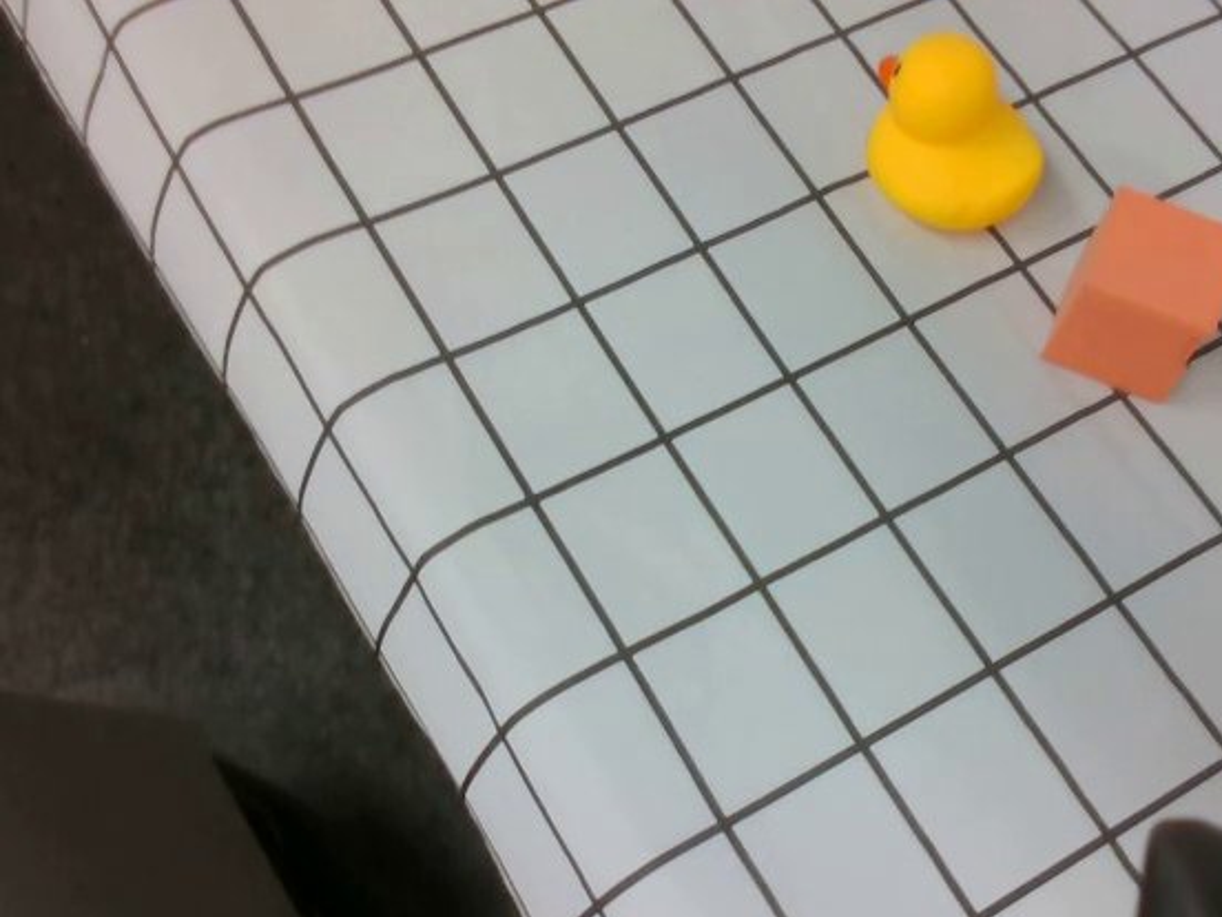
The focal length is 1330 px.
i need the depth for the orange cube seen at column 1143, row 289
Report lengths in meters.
Its depth is about 0.351 meters.
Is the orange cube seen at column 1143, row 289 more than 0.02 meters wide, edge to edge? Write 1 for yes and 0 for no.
1
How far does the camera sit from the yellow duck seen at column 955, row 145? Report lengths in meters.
0.379 meters, roughly.
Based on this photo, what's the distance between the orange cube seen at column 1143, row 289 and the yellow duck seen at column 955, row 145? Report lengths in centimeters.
About 6.9 centimeters apart.
